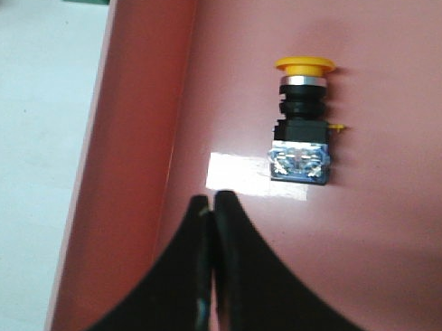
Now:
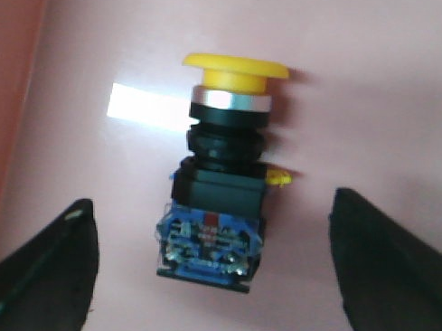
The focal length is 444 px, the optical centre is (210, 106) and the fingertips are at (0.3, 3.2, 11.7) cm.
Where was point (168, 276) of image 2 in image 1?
[278, 180]
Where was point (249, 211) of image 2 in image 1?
[320, 139]
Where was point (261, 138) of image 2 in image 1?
[323, 102]
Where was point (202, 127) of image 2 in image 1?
[288, 97]
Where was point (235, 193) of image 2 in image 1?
[311, 130]
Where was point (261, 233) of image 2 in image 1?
[328, 153]
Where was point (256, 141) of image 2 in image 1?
[320, 103]
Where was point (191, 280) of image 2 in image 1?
[290, 181]
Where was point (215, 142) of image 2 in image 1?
[297, 103]
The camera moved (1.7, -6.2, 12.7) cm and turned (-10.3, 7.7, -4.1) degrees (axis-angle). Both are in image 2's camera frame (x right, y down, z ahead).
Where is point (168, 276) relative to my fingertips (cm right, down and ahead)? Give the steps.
Same point in image 1: (278, 180)
Lens distortion: small
Corrected for the turn = (278, 180) rotated by (10.3, -7.7, 4.1) degrees = (215, 102)
Shift in y = 102 - 276 = -174 px
Pixels from centre = 102 - 106 = -4 px
Depth = (focal length * move down - pixels from centre * move ahead) / shift = (444 * (-6.2) - (-4) * 12.7) / (-174) = (-2752.8 - (-50.8)) / (-174) = -2702 / (-174) = 15.5 cm
Right of the camera = (x - centre x) * depth / focal length = (168 - 210) * 15.5 / 444 = -1.5 cm
Down from the camera = (y - centre y) * depth / focal length = (276 - 106) * 15.5 / 444 = 5.9 cm
From the fingertips = (right, down, depth) - fingertips = (-1.5, 5.9, 15.5) - (0.3, 3.2, 11.7) = (-1.8, 2.7, 3.8) cm
Between the fingers? no
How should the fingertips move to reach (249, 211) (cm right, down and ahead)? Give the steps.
Same point in image 1: (320, 139)
Lens distortion: small
Corrected for the turn = (320, 139) rotated by (10.3, -7.7, 4.1) degrees = (259, 65)
Shift in y = 65 - 211 = -146 px
Pixels from centre = 65 - 106 = -41 px
Depth = (focal length * move down - pixels from centre * move ahead) / shift = (444 * (-6.2) - (-41) * 12.7) / (-146) = (-2752.8 - (-520.7)) / (-146) = -2232.1 / (-146) = 15.3 cm
Right of the camera = (x - centre x) * depth / focal length = (249 - 210) * 15.3 / 444 = 1.3 cm
Down from the camera = (y - centre y) * depth / focal length = (211 - 106) * 15.3 / 444 = 3.6 cm
From the fingertips = (right, down, depth) - fingertips = (1.3, 3.6, 15.3) - (0.3, 3.2, 11.7) = (1.0, 0.4, 3.6) cm
Between the fingers? no
